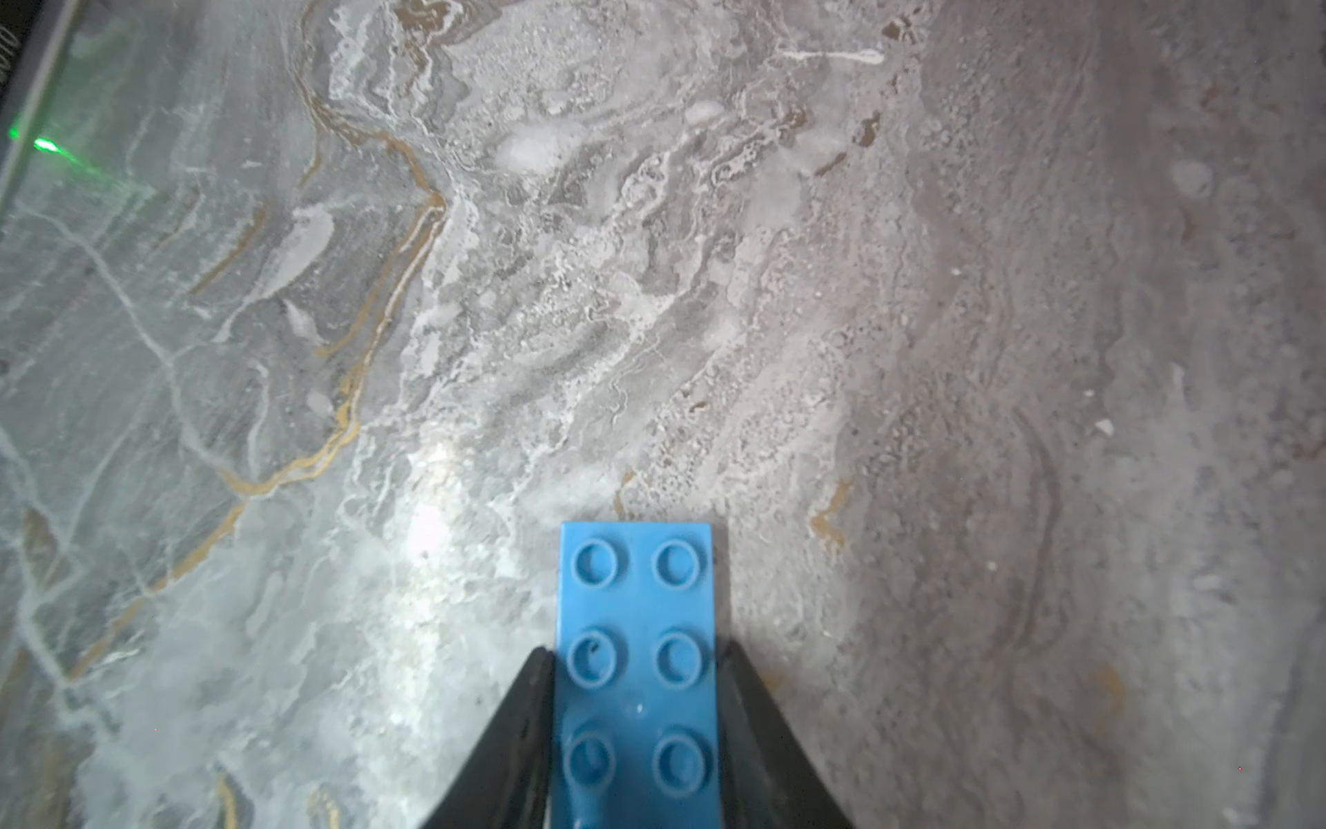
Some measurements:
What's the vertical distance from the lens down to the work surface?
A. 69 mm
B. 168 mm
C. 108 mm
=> C
